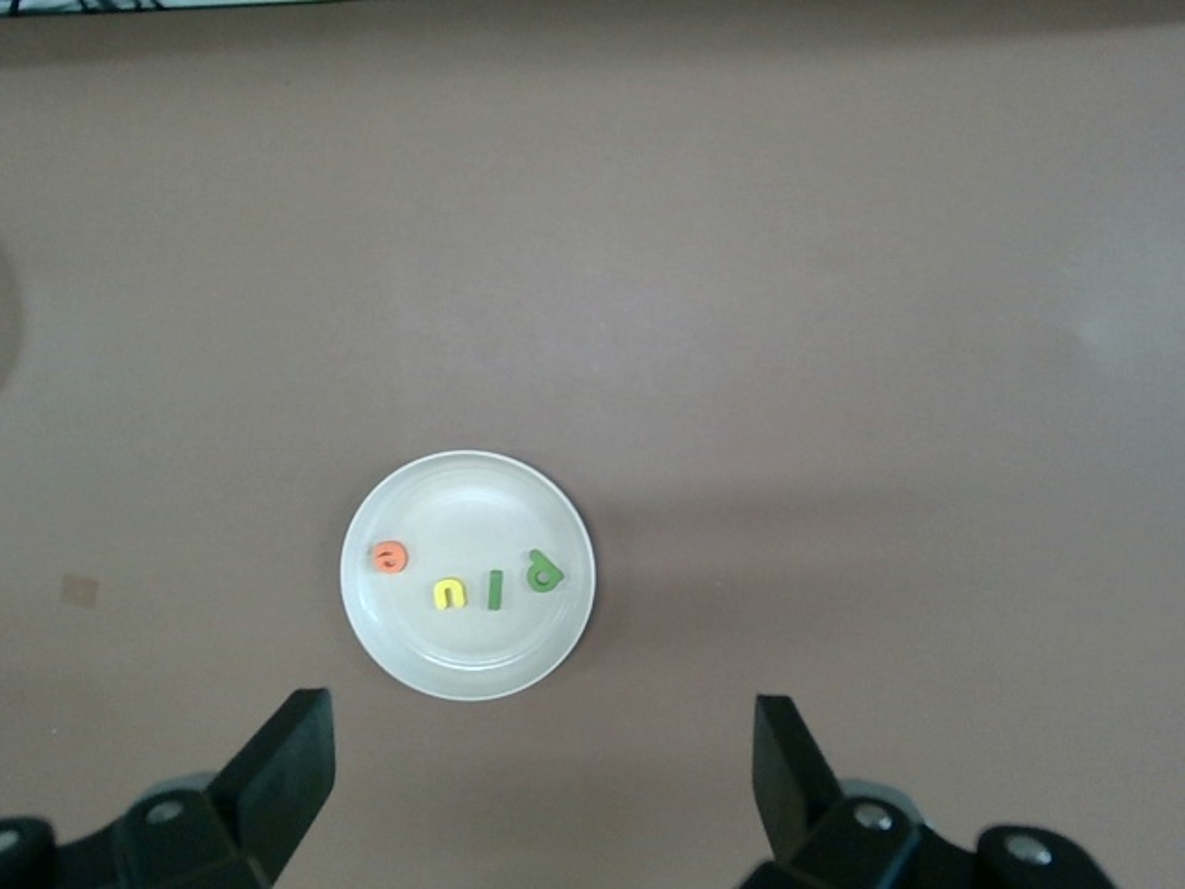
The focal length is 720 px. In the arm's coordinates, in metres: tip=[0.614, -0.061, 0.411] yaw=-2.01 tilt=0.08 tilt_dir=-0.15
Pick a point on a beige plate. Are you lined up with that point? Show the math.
Beige plate: at (469, 652)
Spot straight below the gripper: (591, 502)
Gap right in the picture ≈ -0.101 m
Gap up in the picture ≈ -0.121 m
Picture right, in the arm's axes = (cos(yaw), sin(yaw)) = (cos(-2.01), sin(-2.01)) = (-0.425, -0.905)
Picture up, in the arm's axes = (-sin(yaw), cos(yaw)) = (0.905, -0.425)
Move = gap right * picture right + gap up * picture up = -0.101 * (-0.425, -0.905) + (-0.121) * (0.905, -0.425) = (-0.067, 0.143) m
Goal = tip + move = (0.614, -0.061) + (-0.067, 0.143) = (0.547, 0.082) m
Length of the move = sqrt((-0.067)^2 + 0.143^2) = 0.158 m
Lined up (within 0.02 m)? 0.158 >= 0.02, so no
